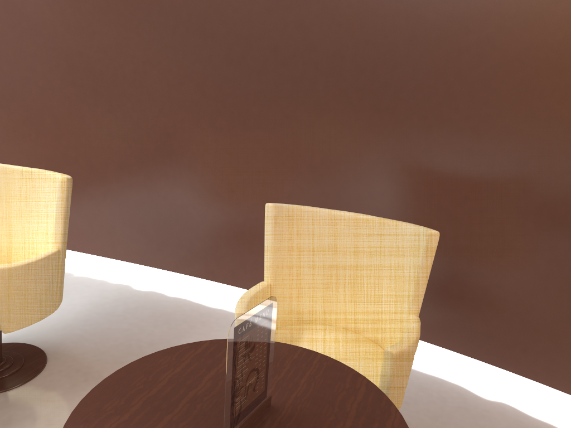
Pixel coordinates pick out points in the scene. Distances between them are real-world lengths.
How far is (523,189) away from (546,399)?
3.70 feet

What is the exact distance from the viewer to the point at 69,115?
3.63m

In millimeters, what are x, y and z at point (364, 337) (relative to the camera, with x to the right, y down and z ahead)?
(346, 544, 2170)

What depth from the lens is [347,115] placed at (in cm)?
286

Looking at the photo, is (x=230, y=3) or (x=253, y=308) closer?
(x=253, y=308)

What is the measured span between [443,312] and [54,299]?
2.07m

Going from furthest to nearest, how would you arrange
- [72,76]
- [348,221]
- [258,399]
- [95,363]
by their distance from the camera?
[72,76] > [95,363] > [348,221] > [258,399]

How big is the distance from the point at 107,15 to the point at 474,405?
3275 mm

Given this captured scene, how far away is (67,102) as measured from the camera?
142 inches

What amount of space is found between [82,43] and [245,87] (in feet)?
4.21

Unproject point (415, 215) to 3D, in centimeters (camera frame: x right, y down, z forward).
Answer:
(73, 1, 279)

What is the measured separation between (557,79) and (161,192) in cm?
252

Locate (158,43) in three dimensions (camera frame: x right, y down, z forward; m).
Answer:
(-0.84, -1.12, 3.27)

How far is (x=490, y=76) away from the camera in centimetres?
245

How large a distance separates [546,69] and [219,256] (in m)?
2.26

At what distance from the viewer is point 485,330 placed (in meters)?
2.69

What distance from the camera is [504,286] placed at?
2.59 metres

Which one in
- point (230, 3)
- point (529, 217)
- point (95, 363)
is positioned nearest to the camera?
point (529, 217)

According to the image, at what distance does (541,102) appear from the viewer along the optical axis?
2341 mm

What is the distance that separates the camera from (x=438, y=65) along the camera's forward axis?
2.57 metres

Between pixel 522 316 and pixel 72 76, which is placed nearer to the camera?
pixel 522 316

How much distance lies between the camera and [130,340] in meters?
2.88
